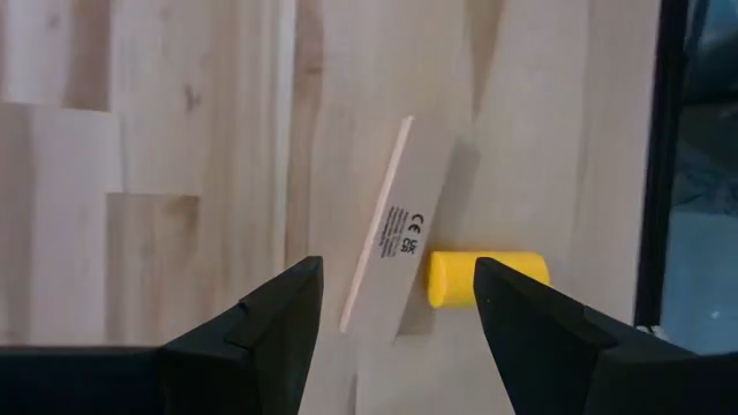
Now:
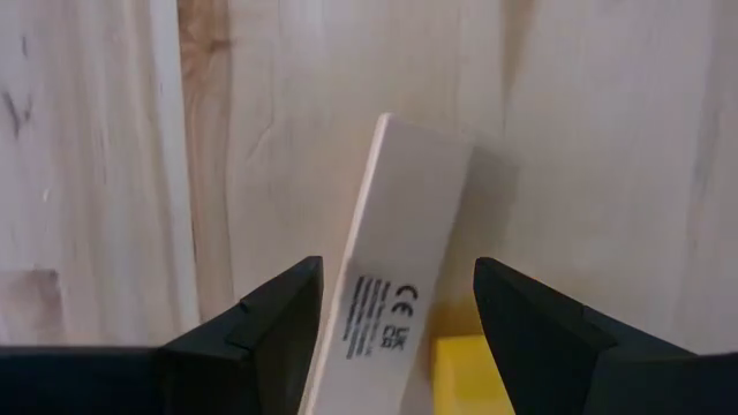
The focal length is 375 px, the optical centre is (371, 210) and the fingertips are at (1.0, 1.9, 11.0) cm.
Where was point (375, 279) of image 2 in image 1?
[400, 209]
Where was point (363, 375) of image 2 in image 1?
[390, 269]
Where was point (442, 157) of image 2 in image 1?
[439, 142]
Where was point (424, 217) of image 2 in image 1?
[428, 176]
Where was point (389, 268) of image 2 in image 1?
[407, 204]
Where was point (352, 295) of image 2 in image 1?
[386, 218]
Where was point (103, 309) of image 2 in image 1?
[224, 226]
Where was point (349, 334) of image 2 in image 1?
[383, 242]
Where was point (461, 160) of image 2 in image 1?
[450, 146]
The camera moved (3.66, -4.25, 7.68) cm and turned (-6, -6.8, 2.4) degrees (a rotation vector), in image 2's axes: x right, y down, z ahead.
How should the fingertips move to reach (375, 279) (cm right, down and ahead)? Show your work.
In image 1: (400, 209)
Lens distortion: small
Without the rotation = (400, 209) rotated by (6, 6.8, -2.4) degrees = (445, 167)
Shift in y = 167 − 279 = -112 px
Pixels from centre = 167 − 210 = -43 px
Depth = (focal length × move down − pixels from centre × move ahead) / shift = (375 × (-4.25) − (-43) × 7.68) / (-112) = (-1593.75 − (-330.24)) / (-112) = -1263.51 / (-112) = 11.3 cm
Right of the camera = (x − centre x) × depth / focal length = (375 − 371) × 11.3 / 375 = 0.1 cm
Down from the camera = (y − centre y) × depth / focal length = (279 − 210) × 11.3 / 375 = 2.1 cm
Offset = (right, down, depth) − fingertips = (0.1, 2.1, 11.3) − (1.0, 1.9, 11.0) = (-0.9, 0.2, 0.3) cm
Between the fingers? yes
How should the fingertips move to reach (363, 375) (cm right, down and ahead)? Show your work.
In image 1: (390, 269)
Lens distortion: small
Without the rotation = (390, 269) rotated by (6, 6.8, -2.4) degrees = (436, 228)
Shift in y = 228 − 375 = -147 px
Pixels from centre = 228 − 210 = 18 px
Depth = (focal length × move down − pixels from centre × move ahead) / shift = (375 × (-4.25) − 18 × 7.68) / (-147) = (-1593.75 − 138.24) / (-147) = -1731.99 / (-147) = 11.8 cm
Right of the camera = (x − centre x) × depth / focal length = (363 − 371) × 11.8 / 375 = -0.3 cm
Down from the camera = (y − centre y) × depth / focal length = (375 − 210) × 11.8 / 375 = 5.2 cm
Offset = (right, down, depth) − fingertips = (-0.3, 5.2, 11.8) − (1.0, 1.9, 11.0) = (-1.3, 3.3, 0.8) cm
Between the fingers? no
